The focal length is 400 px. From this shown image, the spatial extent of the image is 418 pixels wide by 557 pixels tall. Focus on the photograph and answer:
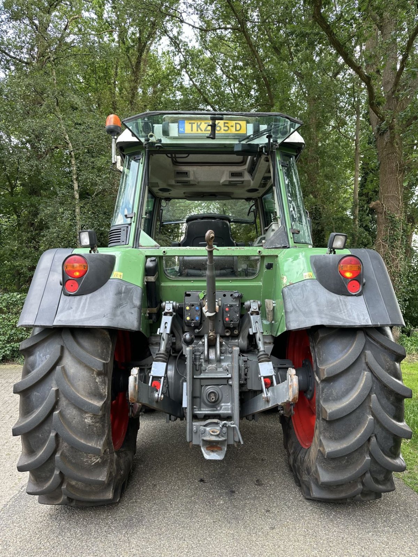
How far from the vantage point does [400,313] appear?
2320mm

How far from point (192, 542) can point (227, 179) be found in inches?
127

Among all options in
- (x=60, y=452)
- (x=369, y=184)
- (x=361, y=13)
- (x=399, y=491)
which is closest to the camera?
(x=60, y=452)

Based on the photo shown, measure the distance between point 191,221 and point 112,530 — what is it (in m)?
2.91

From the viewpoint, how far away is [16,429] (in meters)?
2.25

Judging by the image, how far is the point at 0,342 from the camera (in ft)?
24.7

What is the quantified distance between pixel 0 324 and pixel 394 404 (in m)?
7.25

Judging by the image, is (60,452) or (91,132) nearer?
(60,452)

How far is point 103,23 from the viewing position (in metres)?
14.4

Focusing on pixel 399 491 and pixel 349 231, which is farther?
pixel 349 231

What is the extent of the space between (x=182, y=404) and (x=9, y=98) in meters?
10.2

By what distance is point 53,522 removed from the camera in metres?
2.45

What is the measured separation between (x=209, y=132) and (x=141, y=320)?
1642 millimetres

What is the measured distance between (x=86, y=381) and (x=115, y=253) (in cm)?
82

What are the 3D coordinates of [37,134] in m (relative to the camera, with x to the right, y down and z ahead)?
(-4.39, -3.69, 10.16)

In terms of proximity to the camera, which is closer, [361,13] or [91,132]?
[361,13]

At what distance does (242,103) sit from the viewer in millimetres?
12883

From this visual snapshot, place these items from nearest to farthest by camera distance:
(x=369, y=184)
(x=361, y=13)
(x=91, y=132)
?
(x=361, y=13)
(x=91, y=132)
(x=369, y=184)

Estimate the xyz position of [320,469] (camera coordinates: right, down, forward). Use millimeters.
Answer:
(647, 1106, 2299)

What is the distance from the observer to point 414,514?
2.49 m

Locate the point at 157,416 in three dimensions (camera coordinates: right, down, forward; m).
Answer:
(-0.58, 1.55, 4.48)

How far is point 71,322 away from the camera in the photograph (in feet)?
7.34

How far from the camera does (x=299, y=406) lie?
10.3 feet
